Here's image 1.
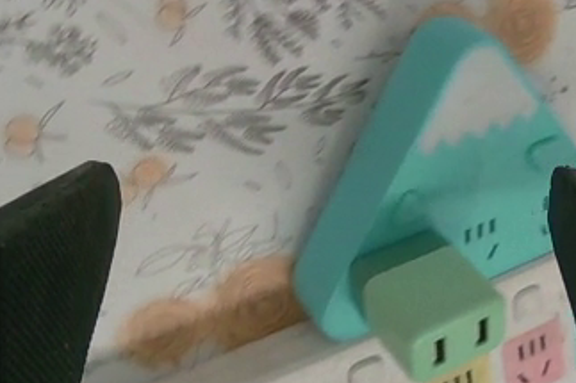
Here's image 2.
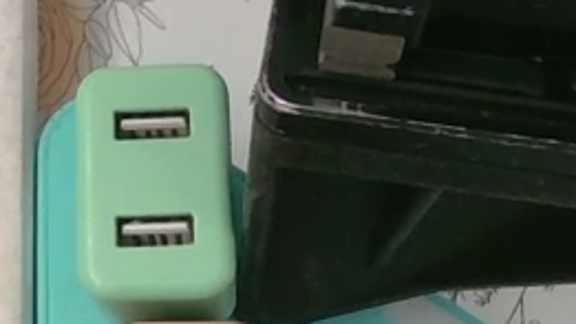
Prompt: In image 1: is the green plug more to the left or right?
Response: right

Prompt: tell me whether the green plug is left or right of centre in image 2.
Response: left

